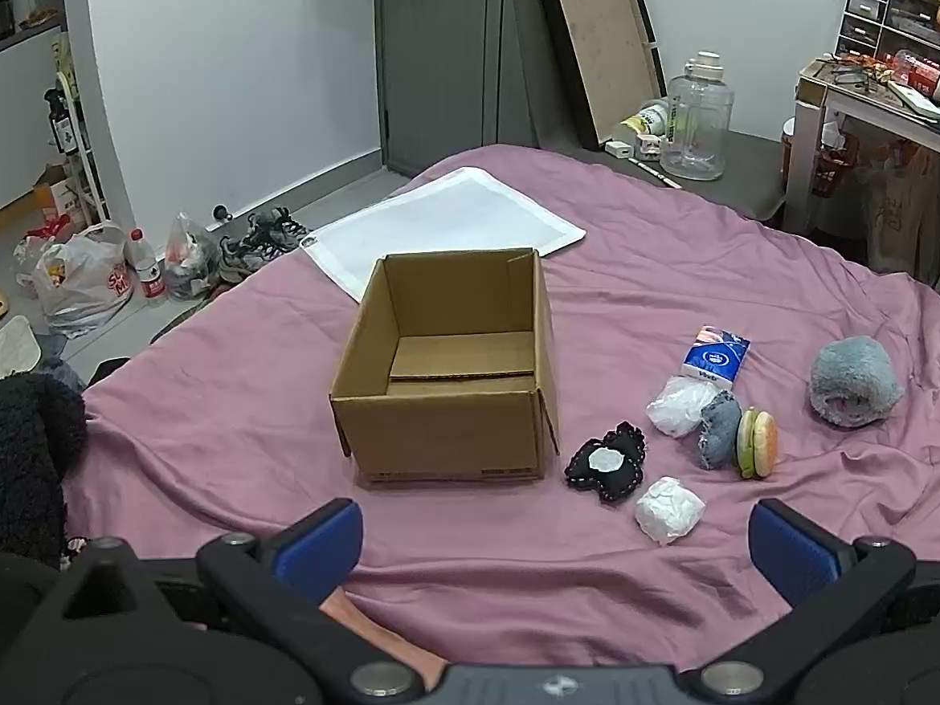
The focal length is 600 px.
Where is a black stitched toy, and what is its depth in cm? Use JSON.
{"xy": [597, 469], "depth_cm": 45.7}
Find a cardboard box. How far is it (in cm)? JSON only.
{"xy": [436, 323], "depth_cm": 59.5}
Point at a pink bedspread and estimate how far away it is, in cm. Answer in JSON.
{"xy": [213, 433], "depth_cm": 49.5}
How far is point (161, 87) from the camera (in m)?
1.143
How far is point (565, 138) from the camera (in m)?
1.076
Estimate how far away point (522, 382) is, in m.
0.547
